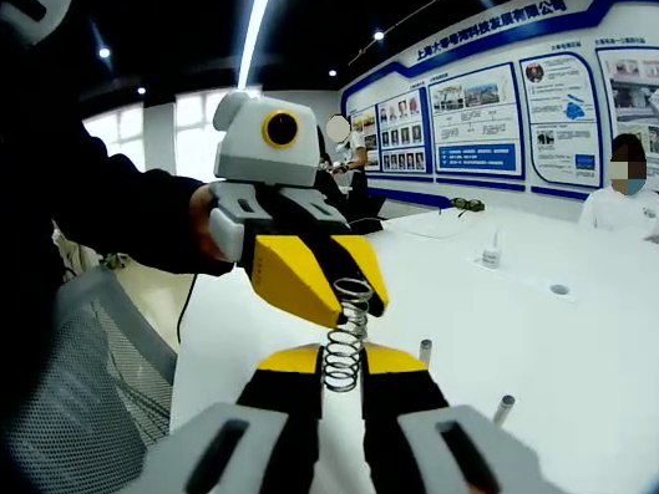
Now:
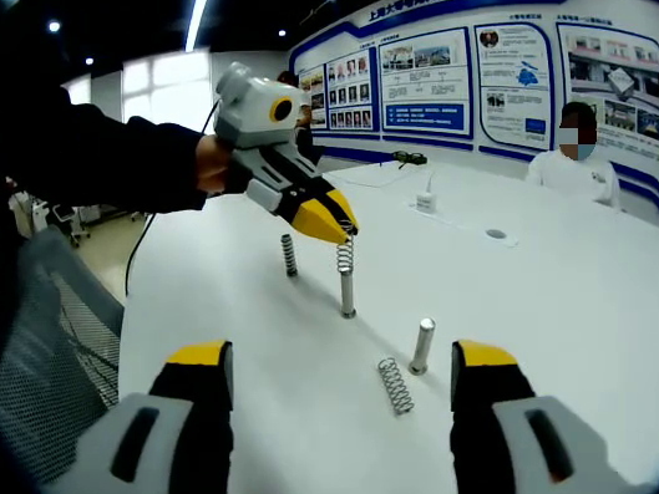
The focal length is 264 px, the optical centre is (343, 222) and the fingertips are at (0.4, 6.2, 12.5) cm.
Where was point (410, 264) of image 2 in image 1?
[480, 329]
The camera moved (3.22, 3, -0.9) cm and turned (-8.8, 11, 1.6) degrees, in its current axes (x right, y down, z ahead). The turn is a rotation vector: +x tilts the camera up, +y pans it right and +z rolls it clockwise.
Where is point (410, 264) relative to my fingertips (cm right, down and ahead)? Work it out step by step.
Match in image 1: (480, 329)
Lens distortion: too large to triangulate
Estimated depth ≈ 35.9 cm
Right of the camera ≈ 9.4 cm
Down from the camera ≈ 6.0 cm
From the fingertips = (right, down, depth) - fingertips = (9.4, 6.0, 35.9) - (0.4, 6.2, 12.5) = (9.0, -0.2, 23.4) cm
Between the fingers? no
